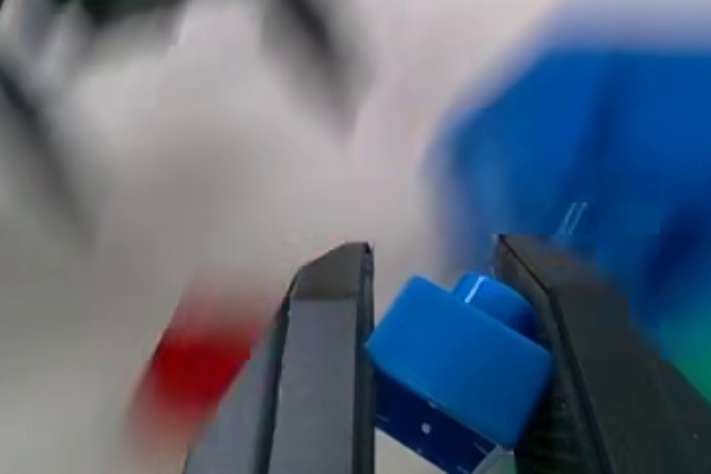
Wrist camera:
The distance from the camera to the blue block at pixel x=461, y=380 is 7.4 cm.
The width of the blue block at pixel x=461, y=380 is 1.7 cm.
